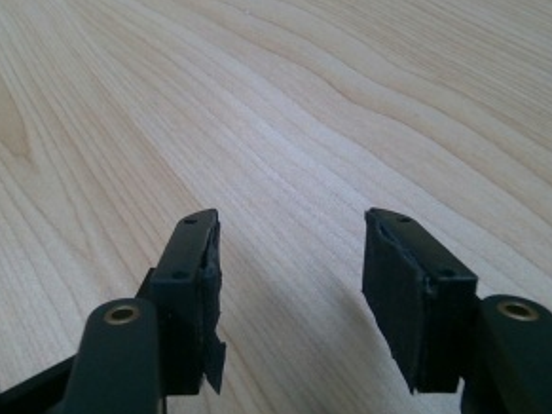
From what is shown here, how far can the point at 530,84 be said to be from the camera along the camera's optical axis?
0.160m

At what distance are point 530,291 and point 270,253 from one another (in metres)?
0.073

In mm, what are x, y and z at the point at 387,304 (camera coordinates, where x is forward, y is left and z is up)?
(83, -22, -20)

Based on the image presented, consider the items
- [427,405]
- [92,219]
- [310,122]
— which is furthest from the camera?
[310,122]

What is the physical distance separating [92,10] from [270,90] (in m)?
0.103

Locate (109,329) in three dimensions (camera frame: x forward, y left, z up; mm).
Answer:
(61, 25, -18)

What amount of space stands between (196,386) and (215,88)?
12.1 centimetres

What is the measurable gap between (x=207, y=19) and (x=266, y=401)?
160mm

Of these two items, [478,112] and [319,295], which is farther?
[478,112]

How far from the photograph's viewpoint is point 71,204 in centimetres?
13.4

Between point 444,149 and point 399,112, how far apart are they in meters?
0.021

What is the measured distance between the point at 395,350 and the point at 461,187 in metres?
0.075

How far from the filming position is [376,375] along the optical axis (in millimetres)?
105

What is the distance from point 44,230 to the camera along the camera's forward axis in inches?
5.09

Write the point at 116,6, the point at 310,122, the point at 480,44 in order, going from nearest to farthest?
the point at 310,122
the point at 480,44
the point at 116,6

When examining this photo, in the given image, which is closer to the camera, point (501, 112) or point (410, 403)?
point (410, 403)

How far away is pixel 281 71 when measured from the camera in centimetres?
16.6

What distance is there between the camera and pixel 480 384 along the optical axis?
0.066 m

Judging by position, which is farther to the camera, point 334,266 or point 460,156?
point 460,156

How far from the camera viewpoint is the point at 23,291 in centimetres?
11.8

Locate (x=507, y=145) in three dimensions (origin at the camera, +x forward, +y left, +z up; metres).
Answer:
(0.144, -0.079, 0.021)

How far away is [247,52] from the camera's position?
17.3 centimetres

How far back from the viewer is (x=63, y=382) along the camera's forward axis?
63 mm
